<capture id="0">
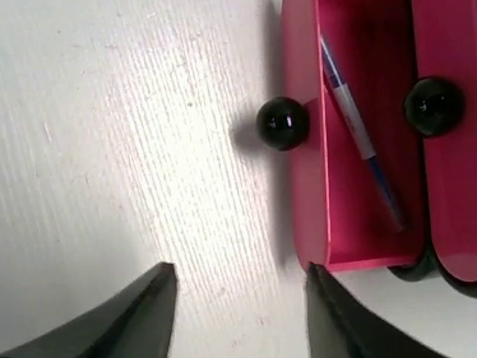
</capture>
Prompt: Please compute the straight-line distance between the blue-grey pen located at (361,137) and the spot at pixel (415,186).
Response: about 48 millimeters

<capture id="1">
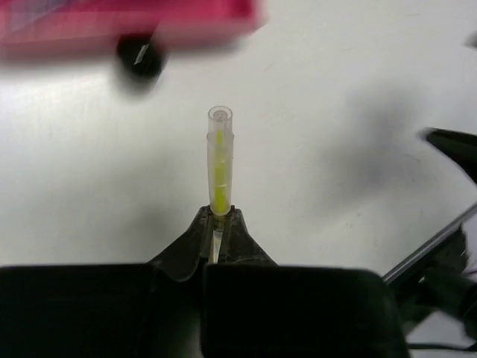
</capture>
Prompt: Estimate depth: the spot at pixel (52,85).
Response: about 195 millimeters

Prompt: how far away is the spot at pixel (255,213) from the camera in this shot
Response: about 280 millimeters

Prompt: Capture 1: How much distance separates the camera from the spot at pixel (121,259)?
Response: about 233 millimeters

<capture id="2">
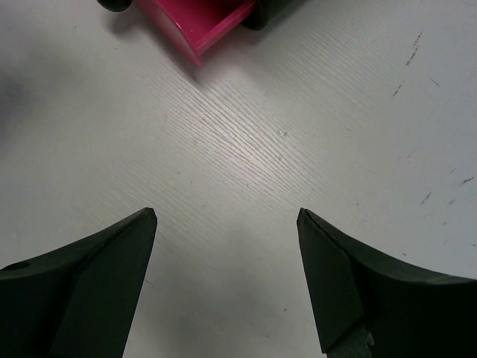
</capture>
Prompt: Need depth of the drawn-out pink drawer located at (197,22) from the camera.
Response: about 255 millimeters

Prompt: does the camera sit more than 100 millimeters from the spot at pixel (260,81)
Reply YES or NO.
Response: YES

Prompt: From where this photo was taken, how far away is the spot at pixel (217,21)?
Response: about 257 millimeters

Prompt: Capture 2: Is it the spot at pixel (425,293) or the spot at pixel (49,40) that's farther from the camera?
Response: the spot at pixel (49,40)

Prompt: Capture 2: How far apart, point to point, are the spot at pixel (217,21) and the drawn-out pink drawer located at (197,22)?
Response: about 18 millimeters

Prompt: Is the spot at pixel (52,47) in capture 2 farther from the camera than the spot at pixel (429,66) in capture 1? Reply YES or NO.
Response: NO

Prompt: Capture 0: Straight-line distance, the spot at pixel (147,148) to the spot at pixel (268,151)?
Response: about 76 millimeters

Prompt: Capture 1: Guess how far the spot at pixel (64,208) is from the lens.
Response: about 210 millimeters

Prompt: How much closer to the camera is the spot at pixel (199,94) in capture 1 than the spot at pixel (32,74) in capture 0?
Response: 47 millimeters

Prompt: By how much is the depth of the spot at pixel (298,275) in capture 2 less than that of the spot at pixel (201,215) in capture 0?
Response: 50 millimeters

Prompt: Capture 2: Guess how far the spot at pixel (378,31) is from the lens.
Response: about 274 millimeters

